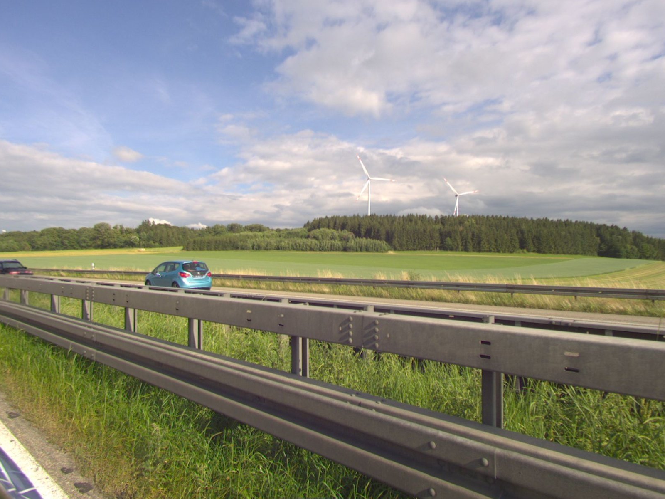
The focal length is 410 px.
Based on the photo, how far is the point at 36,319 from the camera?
17.5 ft

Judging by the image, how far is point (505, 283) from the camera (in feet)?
53.3

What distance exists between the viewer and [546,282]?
1515 cm

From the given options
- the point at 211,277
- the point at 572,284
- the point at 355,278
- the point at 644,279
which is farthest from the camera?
the point at 355,278

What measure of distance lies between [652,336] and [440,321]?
4.37 m

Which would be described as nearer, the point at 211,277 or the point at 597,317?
the point at 597,317

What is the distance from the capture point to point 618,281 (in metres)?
13.2

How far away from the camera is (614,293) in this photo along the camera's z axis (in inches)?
515

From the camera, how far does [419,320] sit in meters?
11.1

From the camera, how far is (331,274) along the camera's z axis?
70.3 ft

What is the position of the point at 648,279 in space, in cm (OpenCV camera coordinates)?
(969, 89, 1301)

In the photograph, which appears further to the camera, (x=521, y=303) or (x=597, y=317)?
(x=521, y=303)

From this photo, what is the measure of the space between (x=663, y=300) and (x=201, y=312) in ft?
45.7

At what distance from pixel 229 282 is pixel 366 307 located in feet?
19.3

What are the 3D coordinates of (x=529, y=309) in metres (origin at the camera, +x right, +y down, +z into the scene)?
(6.53, 1.94, 13.91)

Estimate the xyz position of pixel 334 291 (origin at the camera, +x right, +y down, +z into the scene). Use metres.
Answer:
(0.10, 1.98, 20.14)

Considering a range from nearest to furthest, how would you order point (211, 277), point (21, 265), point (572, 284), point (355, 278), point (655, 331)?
1. point (655, 331)
2. point (572, 284)
3. point (211, 277)
4. point (355, 278)
5. point (21, 265)

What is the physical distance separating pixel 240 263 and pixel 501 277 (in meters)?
10.4

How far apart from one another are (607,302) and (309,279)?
502 inches

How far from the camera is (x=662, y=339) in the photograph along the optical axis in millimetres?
8317

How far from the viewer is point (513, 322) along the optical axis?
34.5 feet

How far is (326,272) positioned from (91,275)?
30082mm

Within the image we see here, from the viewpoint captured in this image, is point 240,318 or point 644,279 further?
point 644,279
